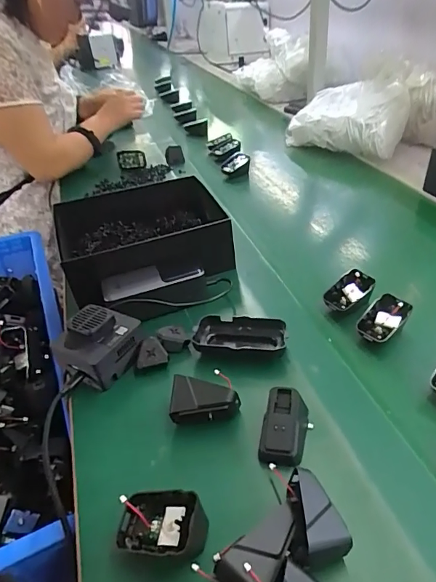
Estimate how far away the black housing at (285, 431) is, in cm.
40.0
